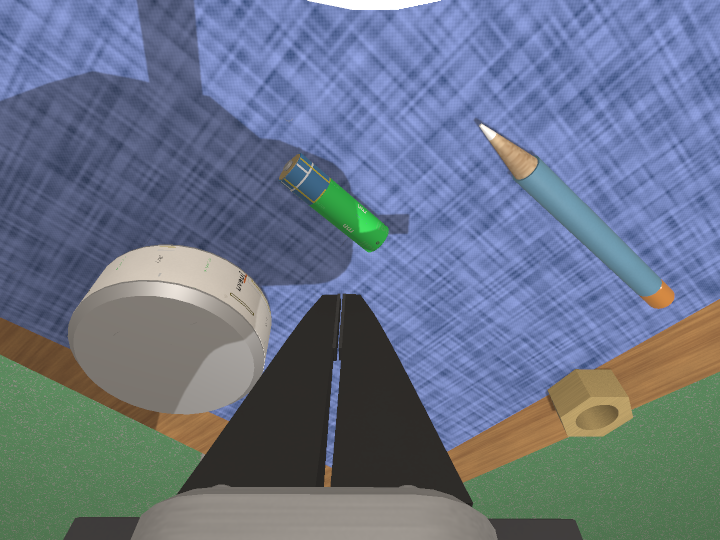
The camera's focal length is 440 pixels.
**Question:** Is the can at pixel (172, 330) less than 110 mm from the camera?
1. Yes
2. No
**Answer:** 2

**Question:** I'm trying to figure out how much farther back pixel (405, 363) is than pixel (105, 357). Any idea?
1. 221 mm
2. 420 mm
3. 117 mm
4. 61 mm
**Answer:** 4

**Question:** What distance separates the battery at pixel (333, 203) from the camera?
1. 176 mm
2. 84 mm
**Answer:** 1

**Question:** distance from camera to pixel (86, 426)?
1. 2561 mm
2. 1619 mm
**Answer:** 2

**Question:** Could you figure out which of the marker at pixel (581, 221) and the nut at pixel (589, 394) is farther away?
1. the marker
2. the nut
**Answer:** 2

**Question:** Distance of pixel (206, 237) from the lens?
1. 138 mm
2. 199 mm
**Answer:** 2

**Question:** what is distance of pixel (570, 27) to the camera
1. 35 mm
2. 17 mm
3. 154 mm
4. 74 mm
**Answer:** 3

